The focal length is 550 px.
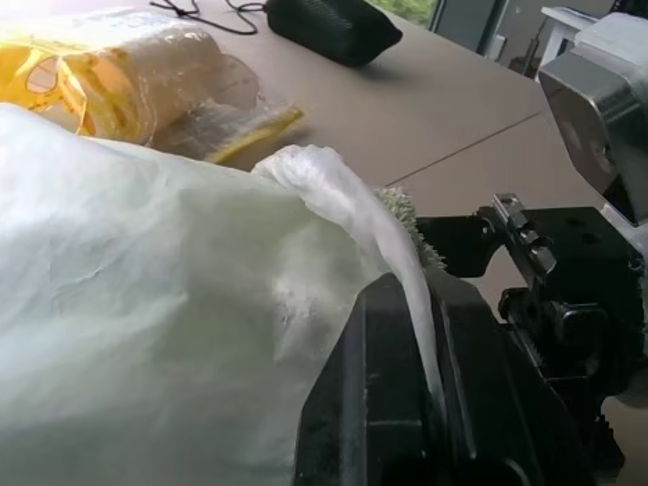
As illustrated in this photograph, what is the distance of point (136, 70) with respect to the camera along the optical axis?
11.13 inches

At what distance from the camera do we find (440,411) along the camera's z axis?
63mm

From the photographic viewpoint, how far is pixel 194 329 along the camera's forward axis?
92mm

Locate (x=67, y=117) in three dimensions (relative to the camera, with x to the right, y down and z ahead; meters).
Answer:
(-0.111, -0.054, 0.245)

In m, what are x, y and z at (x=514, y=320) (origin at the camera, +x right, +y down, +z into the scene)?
(0.058, 0.024, 0.165)

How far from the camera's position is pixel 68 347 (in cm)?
8.4

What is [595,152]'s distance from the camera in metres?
0.126

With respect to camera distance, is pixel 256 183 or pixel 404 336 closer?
pixel 404 336

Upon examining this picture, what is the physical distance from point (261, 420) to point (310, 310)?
21 millimetres

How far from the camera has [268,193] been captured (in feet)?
0.358

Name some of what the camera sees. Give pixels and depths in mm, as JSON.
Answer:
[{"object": "drawstring bag", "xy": [96, 340], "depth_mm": 85}]

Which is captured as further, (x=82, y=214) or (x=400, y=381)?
(x=82, y=214)

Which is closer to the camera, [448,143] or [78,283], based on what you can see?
[78,283]

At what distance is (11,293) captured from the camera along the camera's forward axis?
8.8cm

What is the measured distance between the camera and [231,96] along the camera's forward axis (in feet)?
1.190

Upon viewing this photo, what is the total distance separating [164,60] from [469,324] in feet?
0.916

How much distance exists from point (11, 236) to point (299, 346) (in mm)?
50
